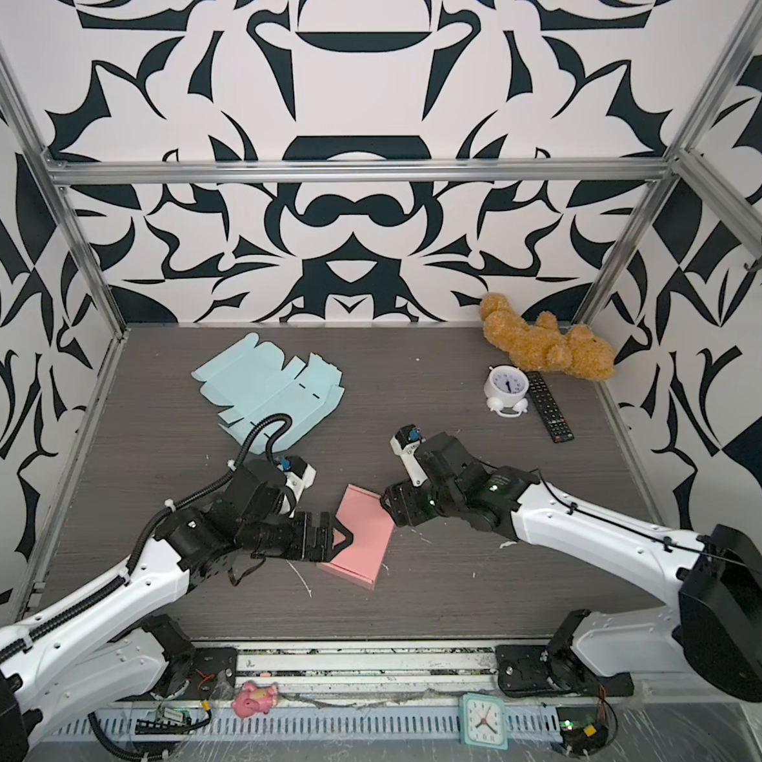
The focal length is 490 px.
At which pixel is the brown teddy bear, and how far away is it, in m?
(542, 344), 1.088 m
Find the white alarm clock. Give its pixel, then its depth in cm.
(506, 386), 109.0 cm
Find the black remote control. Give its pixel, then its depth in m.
(559, 429), 1.038 m
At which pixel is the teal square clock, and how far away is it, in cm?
(484, 717), 70.1 cm
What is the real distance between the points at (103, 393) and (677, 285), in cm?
125.1
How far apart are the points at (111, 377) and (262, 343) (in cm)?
37.4
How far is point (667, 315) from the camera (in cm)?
97.7
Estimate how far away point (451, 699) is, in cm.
74.3
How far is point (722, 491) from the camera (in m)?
0.77
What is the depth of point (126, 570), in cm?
49.7
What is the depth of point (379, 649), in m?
0.79
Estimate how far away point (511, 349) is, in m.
1.08
